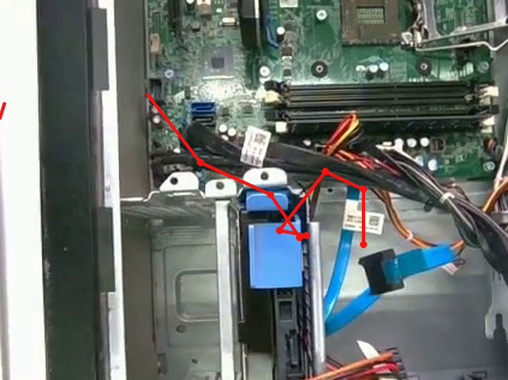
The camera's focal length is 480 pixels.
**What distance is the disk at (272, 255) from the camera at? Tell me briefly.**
Maybe 0.190 m.

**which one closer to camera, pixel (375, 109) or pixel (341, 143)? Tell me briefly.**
Pixel (341, 143) is nearer.

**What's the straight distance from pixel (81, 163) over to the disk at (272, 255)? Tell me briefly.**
~0.080 m

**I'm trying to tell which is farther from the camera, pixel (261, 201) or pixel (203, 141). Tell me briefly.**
Pixel (203, 141), by depth.

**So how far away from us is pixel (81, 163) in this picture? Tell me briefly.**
0.178 m from the camera.

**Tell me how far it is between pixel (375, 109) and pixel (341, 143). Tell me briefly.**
I get 0.076 m.

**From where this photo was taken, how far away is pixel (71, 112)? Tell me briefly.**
Its depth is about 0.180 m.

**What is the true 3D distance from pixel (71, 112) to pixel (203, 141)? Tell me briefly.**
Close to 0.108 m.

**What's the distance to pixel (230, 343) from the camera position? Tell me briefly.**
Looks like 0.189 m.

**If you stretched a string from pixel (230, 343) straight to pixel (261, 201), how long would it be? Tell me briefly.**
Roughly 0.058 m in a straight line.

